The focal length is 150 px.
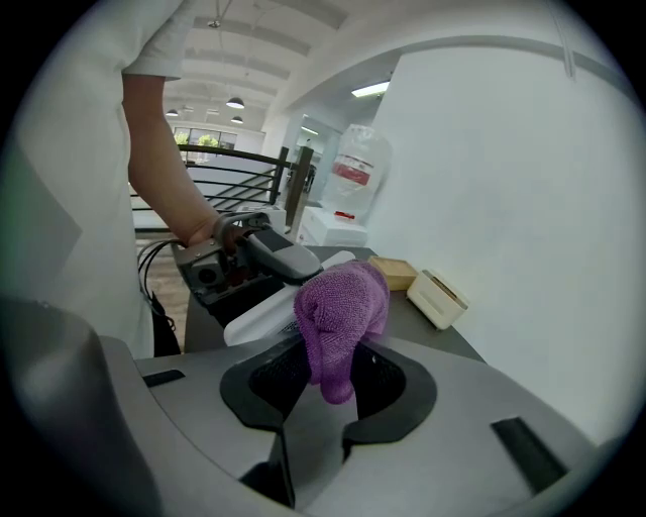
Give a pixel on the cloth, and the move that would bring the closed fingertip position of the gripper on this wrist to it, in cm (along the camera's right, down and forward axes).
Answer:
(340, 321), offset (1.3, -1.7, -2.9)

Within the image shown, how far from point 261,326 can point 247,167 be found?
258.6 cm

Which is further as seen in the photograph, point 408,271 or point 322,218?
point 322,218

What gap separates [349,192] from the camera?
26.85 inches

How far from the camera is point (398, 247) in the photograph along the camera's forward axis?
71.8 centimetres

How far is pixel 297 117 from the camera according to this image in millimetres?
3123

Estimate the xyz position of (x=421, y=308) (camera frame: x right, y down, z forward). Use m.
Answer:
(0.342, 0.197, 0.494)

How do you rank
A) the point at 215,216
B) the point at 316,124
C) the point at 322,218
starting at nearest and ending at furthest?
the point at 215,216, the point at 322,218, the point at 316,124

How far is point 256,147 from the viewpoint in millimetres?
3476

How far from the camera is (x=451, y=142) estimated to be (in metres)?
0.46

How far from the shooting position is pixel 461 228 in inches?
18.64

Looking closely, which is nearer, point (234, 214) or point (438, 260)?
point (234, 214)

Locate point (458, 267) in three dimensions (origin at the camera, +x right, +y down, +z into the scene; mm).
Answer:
(508, 46, 485)

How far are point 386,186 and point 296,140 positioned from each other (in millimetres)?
3975

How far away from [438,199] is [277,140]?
14.236 ft

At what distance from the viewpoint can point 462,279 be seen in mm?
470

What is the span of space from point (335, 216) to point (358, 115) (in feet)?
13.53

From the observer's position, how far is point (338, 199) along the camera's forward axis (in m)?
0.71
